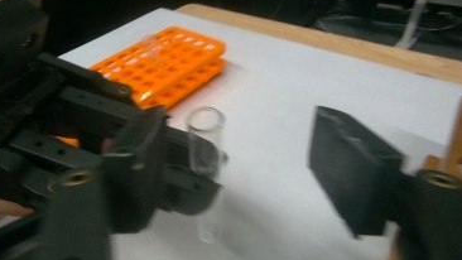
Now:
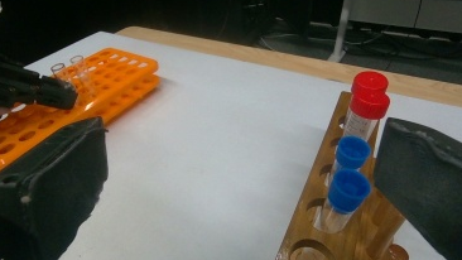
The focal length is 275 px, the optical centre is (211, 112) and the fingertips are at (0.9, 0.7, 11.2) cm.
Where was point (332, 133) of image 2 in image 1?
[459, 148]
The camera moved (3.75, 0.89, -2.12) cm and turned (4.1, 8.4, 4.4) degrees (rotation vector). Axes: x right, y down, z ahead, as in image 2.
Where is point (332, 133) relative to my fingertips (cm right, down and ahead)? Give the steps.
In image 1: (459, 148)
Lens distortion: small
With the camera's turn undone = (459, 148) rotated by (-4.1, -8.4, -4.4) degrees = (398, 147)
Disparity in x = 398 − 332 = 66 px
Pixels from centre = 398 − 211 = 187 px
Depth = (focal length × move right − pixels from centre × move ahead) ÷ disparity = (275 × 3.75 − 187 × (-2.12)) ÷ 66 = (1031.25 − (-396.44)) ÷ 66 = 1427.69 ÷ 66 = 21.6 cm
Right of the camera = (x − centre x) × depth ÷ focal length = (332 − 211) × 21.6 ÷ 275 = 9.5 cm
Down from the camera = (y − centre y) × depth ÷ focal length = (133 − 112) × 21.6 ÷ 275 = 1.6 cm
Offset = (right, down, depth) − fingertips = (9.5, 1.6, 21.6) − (0.9, 0.7, 11.2) = (8.6, 0.9, 10.4) cm
Between the fingers? no
